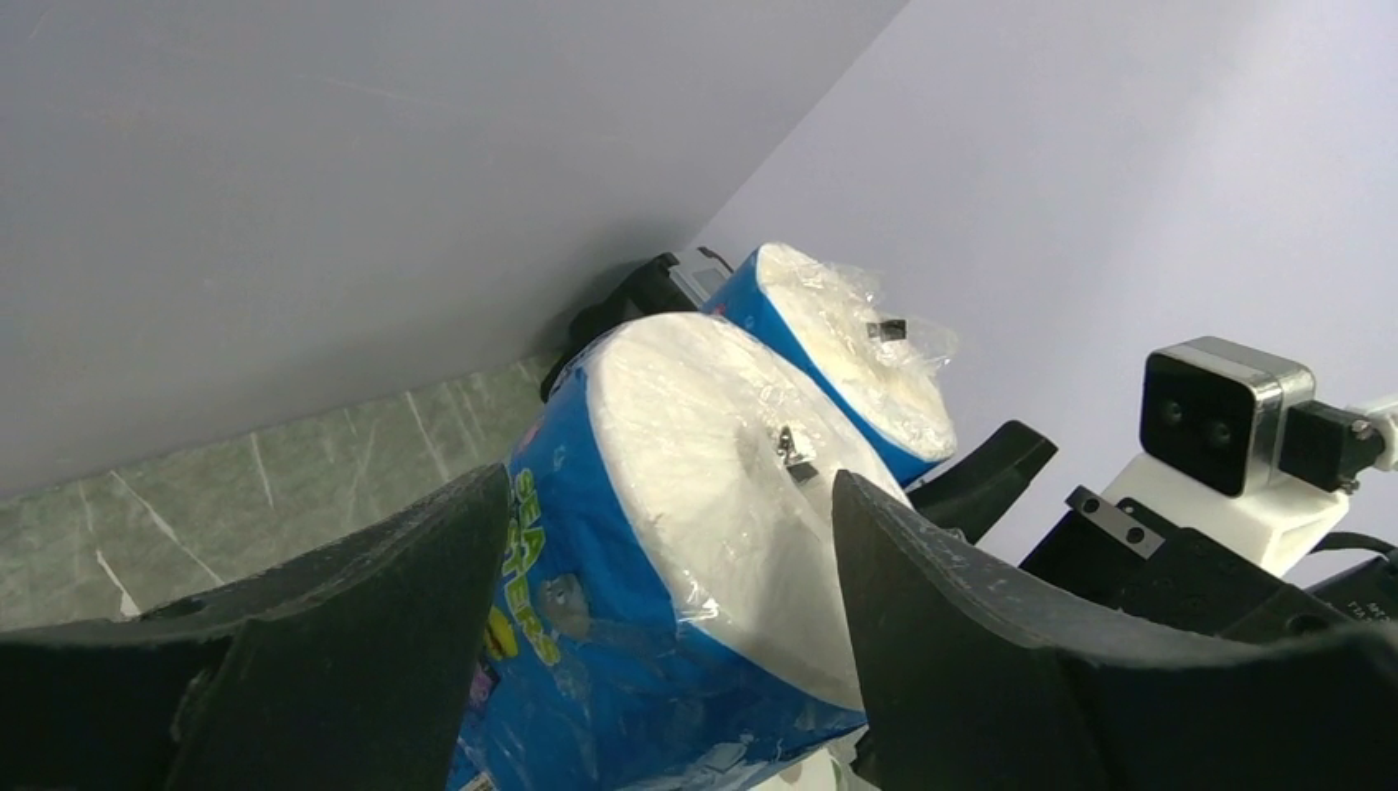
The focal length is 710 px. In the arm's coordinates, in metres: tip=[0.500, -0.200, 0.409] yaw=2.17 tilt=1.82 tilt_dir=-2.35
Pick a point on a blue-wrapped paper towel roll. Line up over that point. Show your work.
Blue-wrapped paper towel roll: pixel (871, 355)
Where the gripper would land: (668, 483)
Gap right in the picture ≈ 0.077 m
Gap up in the picture ≈ 0.118 m
Picture right, in the arm's axes = (cos(yaw), sin(yaw)) = (cos(2.17), sin(2.17)) = (-0.564, 0.826)
Picture up, in the arm's axes = (-sin(yaw), cos(yaw)) = (-0.826, -0.564)
Move = gap right * picture right + gap up * picture up = 0.077 * (-0.564, 0.826) + 0.118 * (-0.826, -0.564) = (-0.141, -0.003) m
New position = tip + move = (0.500, -0.200) + (-0.141, -0.003) = (0.359, -0.203) m
Distance to move = sqrt((-0.141)^2 + (-0.003)^2) = 0.141 m
Lined up before moving (within 0.02 m)? 0.141 >= 0.02, so no
